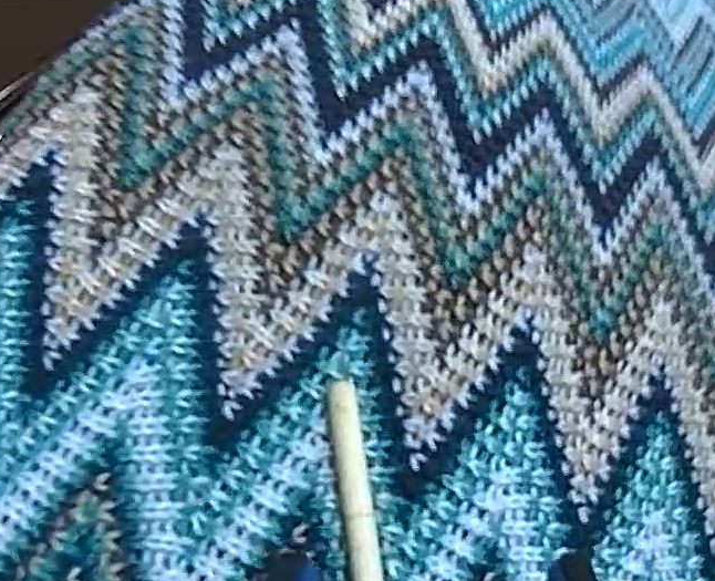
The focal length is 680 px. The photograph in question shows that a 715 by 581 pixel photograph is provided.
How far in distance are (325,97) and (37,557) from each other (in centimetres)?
13.6

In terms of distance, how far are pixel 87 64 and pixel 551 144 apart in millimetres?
135

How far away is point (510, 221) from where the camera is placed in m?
0.177

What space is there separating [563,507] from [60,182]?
13.6 centimetres

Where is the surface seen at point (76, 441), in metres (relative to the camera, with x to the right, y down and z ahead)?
(-0.056, 0.028, 0.123)

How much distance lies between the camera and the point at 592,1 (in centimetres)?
25.5

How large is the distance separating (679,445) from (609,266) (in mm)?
53

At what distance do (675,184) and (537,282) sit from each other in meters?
0.078

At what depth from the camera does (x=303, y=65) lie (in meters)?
0.189

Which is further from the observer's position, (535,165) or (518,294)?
(535,165)

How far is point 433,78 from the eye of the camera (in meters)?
0.199

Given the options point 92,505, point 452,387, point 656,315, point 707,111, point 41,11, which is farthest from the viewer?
point 707,111

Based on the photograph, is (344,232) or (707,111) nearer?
(344,232)

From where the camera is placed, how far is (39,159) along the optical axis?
0.146 m

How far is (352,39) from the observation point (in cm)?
20.0

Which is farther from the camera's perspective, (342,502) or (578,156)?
(578,156)

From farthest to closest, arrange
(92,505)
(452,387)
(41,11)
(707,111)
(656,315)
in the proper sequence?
(707,111) > (41,11) > (656,315) > (452,387) > (92,505)

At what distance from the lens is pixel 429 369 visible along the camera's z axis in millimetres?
150

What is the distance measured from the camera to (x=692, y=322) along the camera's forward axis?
178 mm

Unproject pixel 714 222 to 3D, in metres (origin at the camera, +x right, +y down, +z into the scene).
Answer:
(0.117, -0.026, 0.204)

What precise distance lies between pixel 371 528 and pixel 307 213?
7.6 centimetres

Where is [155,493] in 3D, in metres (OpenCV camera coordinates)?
(-0.039, 0.037, 0.122)

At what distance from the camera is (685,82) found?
24.5 centimetres
